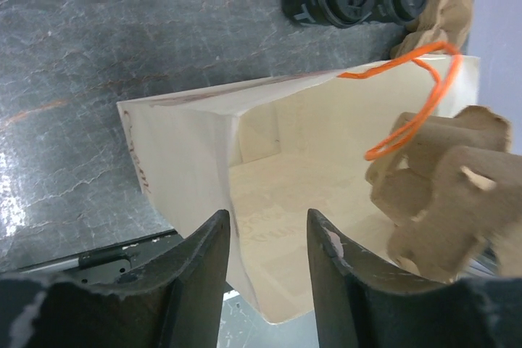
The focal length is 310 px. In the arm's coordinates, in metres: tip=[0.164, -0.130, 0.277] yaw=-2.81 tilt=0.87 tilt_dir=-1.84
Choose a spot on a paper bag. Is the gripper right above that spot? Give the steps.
Paper bag: at (247, 148)
Spot straight below the gripper: (140, 152)
Error right in the image ≈ 0.140 m
Error up in the image ≈ -0.004 m
Image right, in the arm's axes = (cos(yaw), sin(yaw)) = (cos(-2.81), sin(-2.81)) = (-0.946, -0.326)
Image up, in the arm's axes = (-sin(yaw), cos(yaw)) = (0.326, -0.946)
Move = error right × image right + error up × image up = 0.140 × (-0.946, -0.326) + (-0.004) × (0.326, -0.946) = (-0.134, -0.042) m
New position = tip + move = (0.164, -0.130) + (-0.134, -0.042) = (0.030, -0.172) m
Length of the move = √((-0.134)² + (-0.042)²) = 0.140 m
Lined up (within 0.02 m)? 0.140 ≥ 0.02, so no
